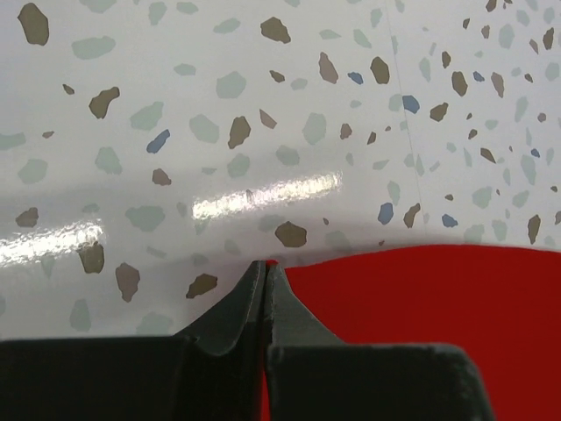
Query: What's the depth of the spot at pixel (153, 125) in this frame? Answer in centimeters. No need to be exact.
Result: 19 centimeters
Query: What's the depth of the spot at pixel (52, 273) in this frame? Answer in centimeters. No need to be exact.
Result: 17 centimeters
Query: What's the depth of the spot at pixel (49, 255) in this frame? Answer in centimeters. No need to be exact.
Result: 17 centimeters
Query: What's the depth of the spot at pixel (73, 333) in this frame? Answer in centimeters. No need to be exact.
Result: 18 centimeters
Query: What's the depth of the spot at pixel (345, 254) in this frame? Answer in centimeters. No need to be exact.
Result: 23 centimeters
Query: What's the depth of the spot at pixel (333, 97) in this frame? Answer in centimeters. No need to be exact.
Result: 22 centimeters
